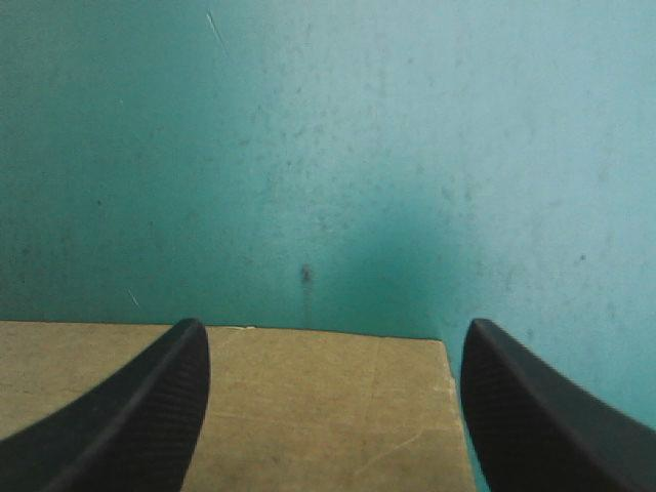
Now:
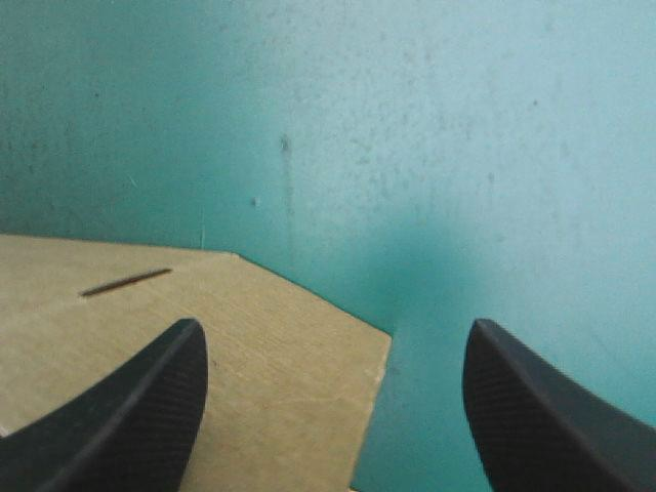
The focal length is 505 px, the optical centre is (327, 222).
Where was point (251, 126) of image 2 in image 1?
[267, 256]
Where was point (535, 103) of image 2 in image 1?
[576, 262]
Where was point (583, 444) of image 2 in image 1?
on the gripper
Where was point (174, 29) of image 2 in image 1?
[188, 144]
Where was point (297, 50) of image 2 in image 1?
[321, 180]
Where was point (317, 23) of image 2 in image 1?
[344, 153]
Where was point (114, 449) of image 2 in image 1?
on the gripper
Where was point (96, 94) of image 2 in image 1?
[99, 207]
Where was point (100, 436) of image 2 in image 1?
on the gripper
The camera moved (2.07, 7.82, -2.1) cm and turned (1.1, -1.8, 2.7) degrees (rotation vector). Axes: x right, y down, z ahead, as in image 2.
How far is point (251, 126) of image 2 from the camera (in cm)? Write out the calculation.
Same point in image 1: (267, 256)
Lens distortion: small
With the camera's turn undone = (267, 256) rotated by (-1.1, 1.8, -2.7) degrees = (285, 268)
Shift in y = 268 - 126 = 142 px
Pixels from centre = 268 - 222 = 46 px
Depth = (focal length * move down - pixels from centre * move ahead) / shift = (505 * 7.82 - 46 * (-2.1)) / 142 = (3949.1 - (-96.6)) / 142 = 4045.7 / 142 = 28.5 cm
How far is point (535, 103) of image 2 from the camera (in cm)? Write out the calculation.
Same point in image 1: (576, 262)
Lens distortion: small
With the camera's turn undone = (576, 262) rotated by (-1.1, 1.8, -2.7) degrees = (598, 260)
Shift in y = 260 - 103 = 157 px
Pixels from centre = 260 - 222 = 38 px
Depth = (focal length * move down - pixels from centre * move ahead) / shift = (505 * 7.82 - 38 * (-2.1)) / 157 = (3949.1 - (-79.8)) / 157 = 4028.9 / 157 = 25.7 cm
